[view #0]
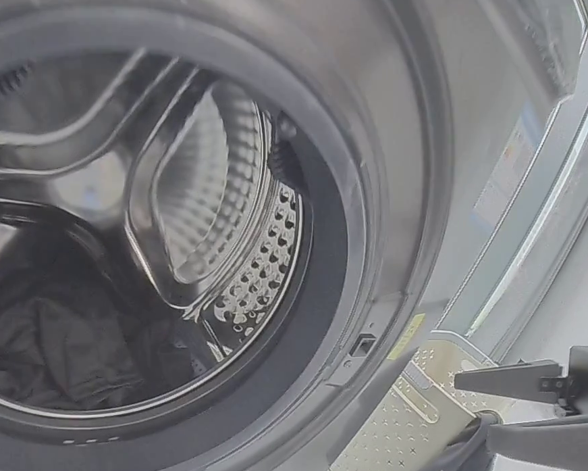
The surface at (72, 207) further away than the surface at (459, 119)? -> Yes
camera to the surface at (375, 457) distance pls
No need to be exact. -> It's roughly 61 centimeters from the lens.
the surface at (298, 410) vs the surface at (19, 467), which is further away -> That would be the surface at (298, 410).
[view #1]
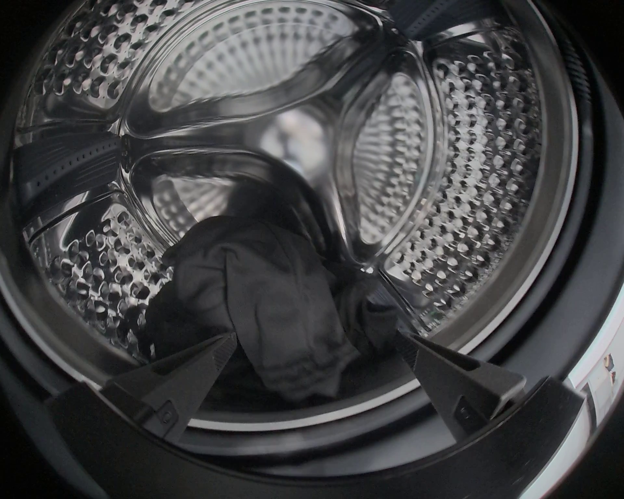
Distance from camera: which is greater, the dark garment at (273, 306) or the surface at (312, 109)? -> The surface at (312, 109) is the farther one.
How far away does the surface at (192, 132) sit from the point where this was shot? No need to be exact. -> The camera is 15 centimeters from the surface at (192, 132).
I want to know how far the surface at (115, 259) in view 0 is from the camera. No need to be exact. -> Roughly 41 centimeters.
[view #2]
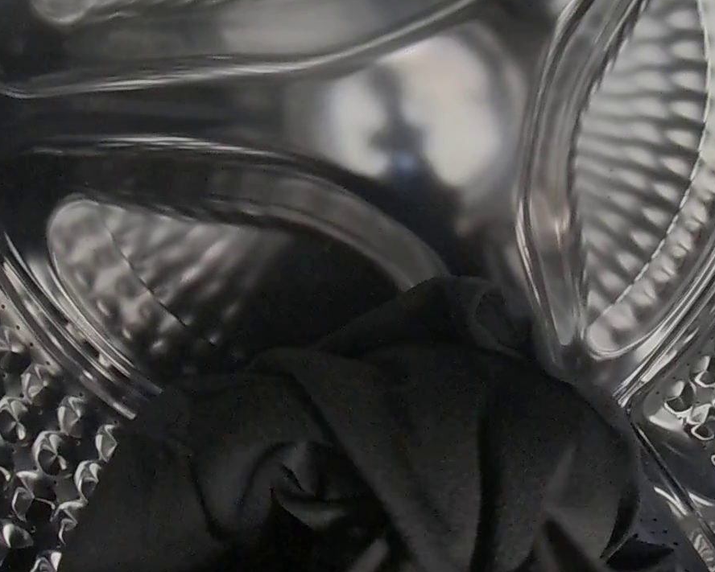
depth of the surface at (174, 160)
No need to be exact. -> The camera is 19 centimeters from the surface at (174, 160).
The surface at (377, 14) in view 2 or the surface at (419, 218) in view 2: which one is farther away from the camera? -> That would be the surface at (419, 218) in view 2.
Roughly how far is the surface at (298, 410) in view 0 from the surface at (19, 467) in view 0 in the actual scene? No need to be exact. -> Roughly 23 centimeters in a straight line.
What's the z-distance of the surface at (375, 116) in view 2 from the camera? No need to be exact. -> Maybe 17 centimeters.
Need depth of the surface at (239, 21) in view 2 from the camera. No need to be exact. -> That's 16 centimeters.
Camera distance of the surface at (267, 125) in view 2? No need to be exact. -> I'd say 18 centimeters.
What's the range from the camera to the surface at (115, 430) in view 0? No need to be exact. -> Its depth is about 25 centimeters.
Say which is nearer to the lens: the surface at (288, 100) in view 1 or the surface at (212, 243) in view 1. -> Closer: the surface at (212, 243) in view 1
